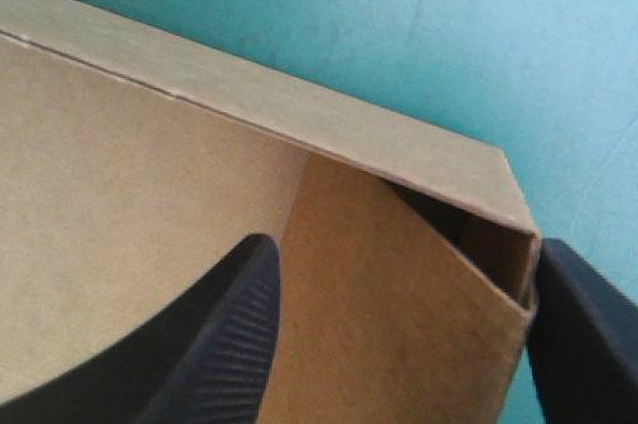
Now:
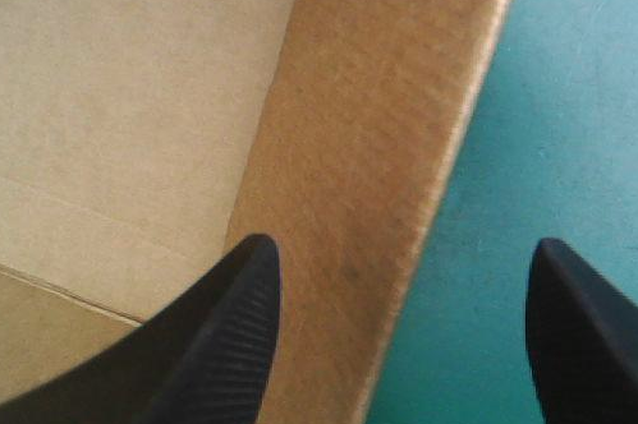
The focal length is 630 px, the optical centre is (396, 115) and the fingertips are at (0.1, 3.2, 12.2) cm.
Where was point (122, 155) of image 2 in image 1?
[100, 339]
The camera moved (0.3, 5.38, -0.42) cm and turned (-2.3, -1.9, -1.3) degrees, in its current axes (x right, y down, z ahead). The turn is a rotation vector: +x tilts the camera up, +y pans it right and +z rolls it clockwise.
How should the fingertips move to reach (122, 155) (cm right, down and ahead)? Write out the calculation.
Same point in image 1: (100, 339)
Lens distortion: small
Corrected for the turn = (100, 339) rotated by (2.3, 1.9, 1.3) degrees = (124, 302)
Parallax in y = 302 - 155 = 147 px
Pixels from centre = 302 - 115 = 187 px
Depth = (focal length * move down - pixels from centre * move ahead) / parallax = (630 * 5.38 - 187 * (-0.42)) / 147 = (3389.4 - (-78.54)) / 147 = 3467.94 / 147 = 23.6 cm
Right of the camera = (x - centre x) * depth / focal length = (122 - 396) * 23.6 / 630 = -10.3 cm
Down from the camera = (y - centre y) * depth / focal length = (155 - 115) * 23.6 / 630 = 1.5 cm
Offset = (right, down, depth) - fingertips = (-10.3, 1.5, 23.6) - (0.1, 3.2, 12.2) = (-10.4, -1.7, 11.4) cm
Would closing now pinch that exact spot? no
